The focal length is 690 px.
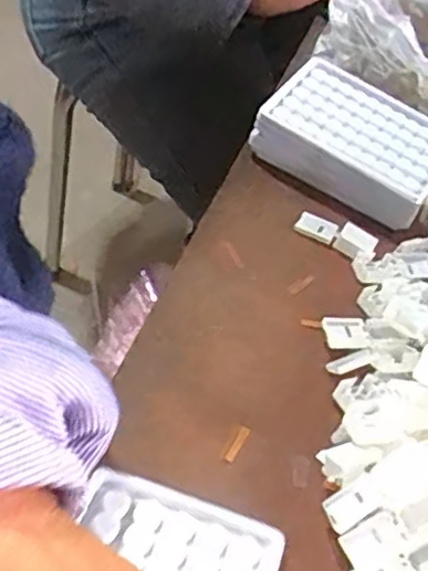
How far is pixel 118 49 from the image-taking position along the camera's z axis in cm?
83.6

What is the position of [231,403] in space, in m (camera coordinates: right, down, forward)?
(0.010, 0.065, 0.377)

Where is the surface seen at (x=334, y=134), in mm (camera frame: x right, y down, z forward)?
(87, -110, 496)

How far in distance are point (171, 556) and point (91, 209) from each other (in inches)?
52.24

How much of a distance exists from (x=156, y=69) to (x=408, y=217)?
438 mm

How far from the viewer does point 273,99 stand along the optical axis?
1.661ft

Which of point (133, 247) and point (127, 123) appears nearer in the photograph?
point (127, 123)

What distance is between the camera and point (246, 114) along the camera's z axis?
75.2 centimetres

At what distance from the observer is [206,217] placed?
0.47 m

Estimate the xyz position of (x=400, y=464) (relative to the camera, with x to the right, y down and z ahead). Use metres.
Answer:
(0.092, 0.088, 0.332)

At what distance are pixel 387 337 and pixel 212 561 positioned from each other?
173 millimetres

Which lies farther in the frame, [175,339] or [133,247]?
[133,247]

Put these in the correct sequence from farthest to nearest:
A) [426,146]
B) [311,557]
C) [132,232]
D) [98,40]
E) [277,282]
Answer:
1. [132,232]
2. [98,40]
3. [426,146]
4. [277,282]
5. [311,557]

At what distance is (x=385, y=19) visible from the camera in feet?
1.81

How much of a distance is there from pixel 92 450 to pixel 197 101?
22.33 inches

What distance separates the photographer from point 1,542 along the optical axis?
9.26 inches

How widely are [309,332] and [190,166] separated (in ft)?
1.56

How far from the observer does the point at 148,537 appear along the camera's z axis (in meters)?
0.32

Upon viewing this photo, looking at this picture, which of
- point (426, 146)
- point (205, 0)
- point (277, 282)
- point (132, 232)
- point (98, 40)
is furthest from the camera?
point (132, 232)

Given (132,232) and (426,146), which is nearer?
(426,146)

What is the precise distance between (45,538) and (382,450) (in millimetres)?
170

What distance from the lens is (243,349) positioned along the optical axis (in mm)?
403

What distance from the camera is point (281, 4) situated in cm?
73.3
